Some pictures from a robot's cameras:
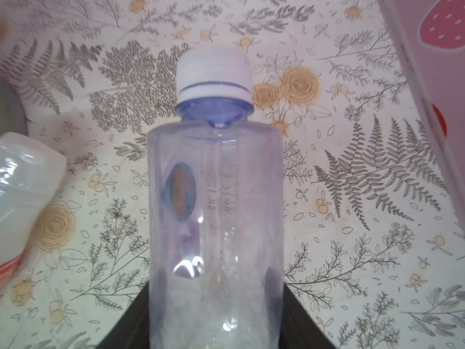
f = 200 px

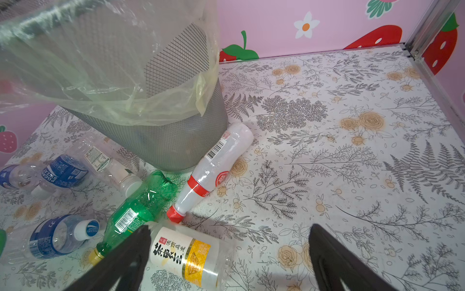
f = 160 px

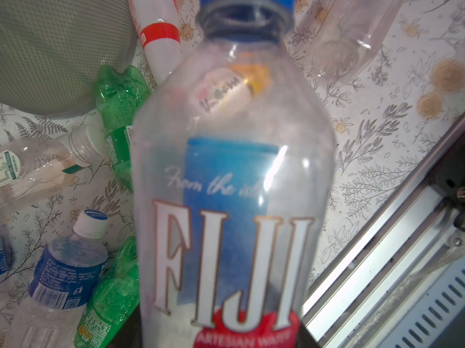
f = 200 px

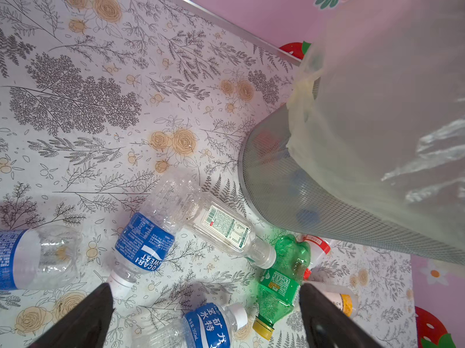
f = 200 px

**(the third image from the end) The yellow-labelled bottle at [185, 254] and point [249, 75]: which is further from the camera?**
point [249, 75]

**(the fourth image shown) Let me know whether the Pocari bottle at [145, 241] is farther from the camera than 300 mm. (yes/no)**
no

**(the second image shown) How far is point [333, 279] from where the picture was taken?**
around 78 mm

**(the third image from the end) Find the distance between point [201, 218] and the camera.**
around 298 mm

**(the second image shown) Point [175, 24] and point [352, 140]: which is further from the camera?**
point [352, 140]

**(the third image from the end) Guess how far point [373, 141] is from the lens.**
around 304 mm

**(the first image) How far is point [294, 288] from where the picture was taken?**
around 179 mm

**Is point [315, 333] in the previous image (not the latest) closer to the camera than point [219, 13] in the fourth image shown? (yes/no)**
yes

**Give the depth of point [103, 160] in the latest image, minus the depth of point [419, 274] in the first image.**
67 mm

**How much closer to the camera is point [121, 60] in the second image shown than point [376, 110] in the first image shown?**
86 mm

